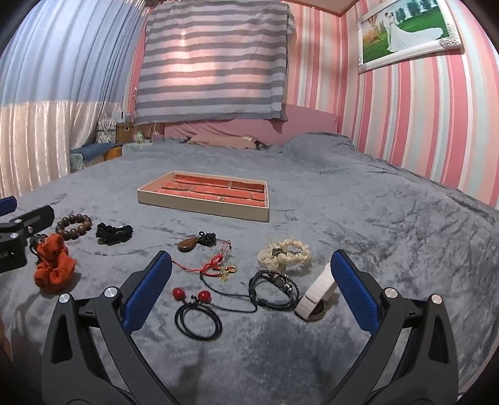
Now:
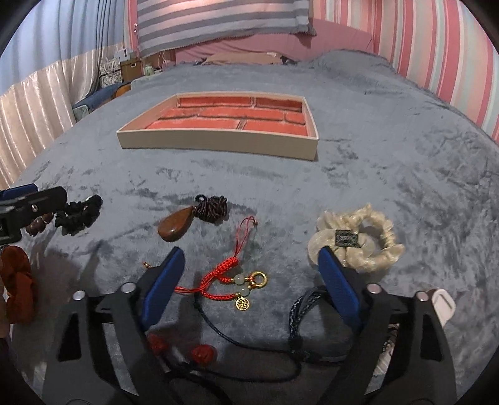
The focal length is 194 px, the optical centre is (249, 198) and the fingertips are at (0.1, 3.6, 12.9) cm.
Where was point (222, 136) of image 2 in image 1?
[210, 205]
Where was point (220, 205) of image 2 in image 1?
[212, 236]
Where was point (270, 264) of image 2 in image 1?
[238, 263]
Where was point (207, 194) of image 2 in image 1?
[204, 231]
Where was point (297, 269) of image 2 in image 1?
[252, 266]
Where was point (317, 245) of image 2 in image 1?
[263, 255]
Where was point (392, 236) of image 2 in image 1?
[308, 252]
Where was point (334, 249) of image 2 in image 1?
[271, 256]
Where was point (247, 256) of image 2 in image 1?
[226, 260]
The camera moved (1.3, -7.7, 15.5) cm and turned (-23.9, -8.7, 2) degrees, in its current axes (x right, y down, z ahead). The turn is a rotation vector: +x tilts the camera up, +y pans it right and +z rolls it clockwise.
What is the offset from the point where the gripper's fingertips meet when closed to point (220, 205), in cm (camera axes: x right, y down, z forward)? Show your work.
Match in image 1: (212, 236)
Lens distortion: small
Without the rotation = (212, 236) rotated by (23.9, 8.7, -2) degrees = (242, 155)
Shift in y = 155 − 205 = -50 px
Pixels from centre = 155 − 198 = -43 px
Depth = (focal length × move down − pixels from centre × move ahead) ÷ shift = (194 × (-7.7) − (-43) × 15.5) ÷ (-50) = (-1493.8 − (-666.5)) ÷ (-50) = -827.3 ÷ (-50) = 16.5 cm
Right of the camera = (x − centre x) × depth ÷ focal length = (220 − 249) × 16.5 ÷ 194 = -2.5 cm
Down from the camera = (y − centre y) × depth ÷ focal length = (205 − 198) × 16.5 ÷ 194 = 0.6 cm
From the fingertips = (right, down, depth) − fingertips = (-2.5, 0.6, 16.5) − (0.1, 3.6, 12.9) = (-2.6, -3.0, 3.6) cm
Would closing now pinch that exact spot? no
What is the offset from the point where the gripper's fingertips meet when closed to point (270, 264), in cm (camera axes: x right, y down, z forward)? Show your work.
Match in image 1: (238, 263)
Lens distortion: small
Without the rotation = (238, 263) rotated by (23.9, 8.7, -2) degrees = (269, 179)
Shift in y = 179 − 264 = -85 px
Pixels from centre = 179 − 198 = -19 px
Depth = (focal length × move down − pixels from centre × move ahead) ÷ shift = (194 × (-7.7) − (-19) × 15.5) ÷ (-85) = (-1493.8 − (-294.5)) ÷ (-85) = -1199.3 ÷ (-85) = 14.1 cm
Right of the camera ≈ 1.6 cm
Down from the camera ≈ 5.1 cm
From the fingertips = (right, down, depth) − fingertips = (1.6, 5.1, 14.1) − (0.1, 3.6, 12.9) = (1.5, 1.5, 1.2) cm
Would closing now pinch that exact spot? maybe
